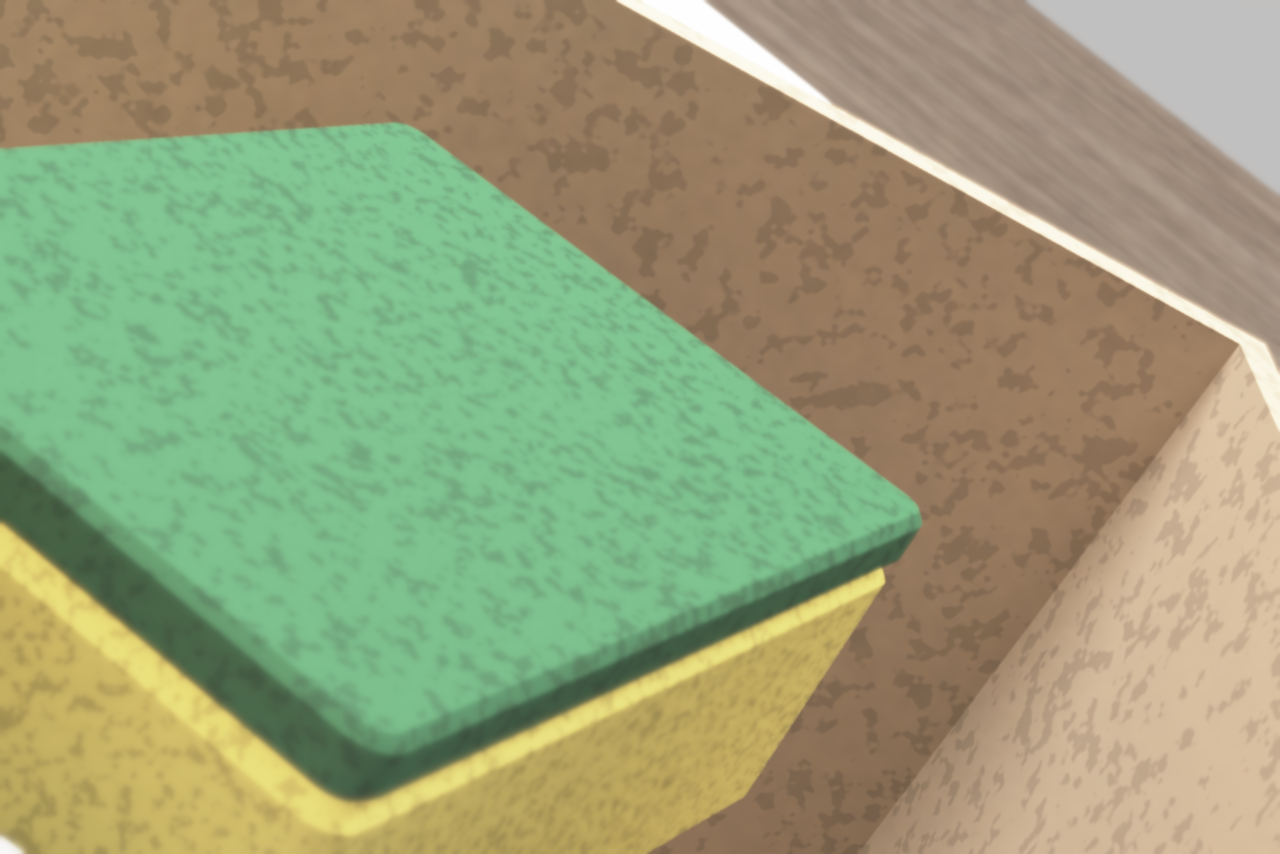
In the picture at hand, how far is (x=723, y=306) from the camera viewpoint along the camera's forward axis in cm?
36.3

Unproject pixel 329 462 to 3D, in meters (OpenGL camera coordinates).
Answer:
(-0.024, -0.003, -0.235)

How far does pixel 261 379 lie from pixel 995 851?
0.496ft

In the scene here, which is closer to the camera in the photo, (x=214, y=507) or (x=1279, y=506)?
(x=214, y=507)

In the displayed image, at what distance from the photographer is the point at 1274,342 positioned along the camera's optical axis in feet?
13.23

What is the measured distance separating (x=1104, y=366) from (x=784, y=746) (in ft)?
0.21

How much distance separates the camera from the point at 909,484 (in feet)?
1.23

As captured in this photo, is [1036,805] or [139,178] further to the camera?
[1036,805]

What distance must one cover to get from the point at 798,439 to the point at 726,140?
0.223 ft

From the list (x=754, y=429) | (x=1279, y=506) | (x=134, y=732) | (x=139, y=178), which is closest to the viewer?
(x=134, y=732)

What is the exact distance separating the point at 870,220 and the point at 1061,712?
0.205ft

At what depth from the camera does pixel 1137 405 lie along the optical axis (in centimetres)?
37.1

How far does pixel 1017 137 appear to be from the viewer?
13.689ft

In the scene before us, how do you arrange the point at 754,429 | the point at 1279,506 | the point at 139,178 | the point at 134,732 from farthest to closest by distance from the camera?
the point at 1279,506, the point at 754,429, the point at 139,178, the point at 134,732

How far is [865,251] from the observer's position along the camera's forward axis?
0.36m

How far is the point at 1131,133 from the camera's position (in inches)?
178.12

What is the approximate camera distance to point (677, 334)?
30.3cm

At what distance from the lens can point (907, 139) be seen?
3888mm

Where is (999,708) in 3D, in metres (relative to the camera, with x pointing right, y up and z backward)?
(0.045, -0.035, -0.382)

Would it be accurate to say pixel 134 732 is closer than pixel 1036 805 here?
Yes

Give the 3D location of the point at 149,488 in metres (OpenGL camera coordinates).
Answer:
(-0.034, -0.004, -0.216)
